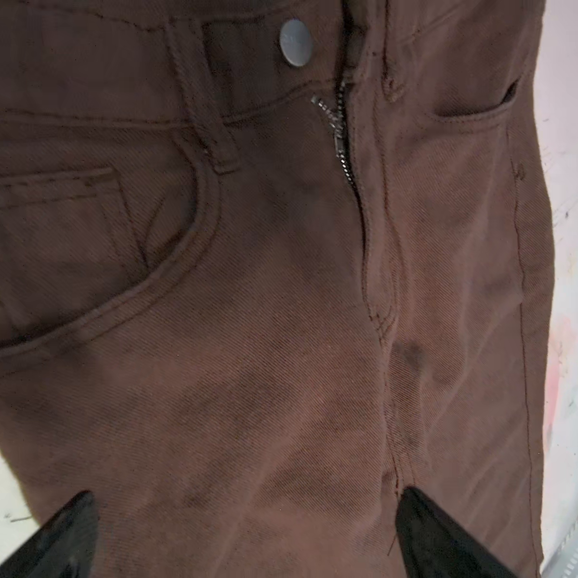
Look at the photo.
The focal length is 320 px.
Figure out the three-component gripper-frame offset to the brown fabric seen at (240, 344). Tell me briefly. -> 0.002m left, 0.009m up and 0.065m forward, gripper frame.
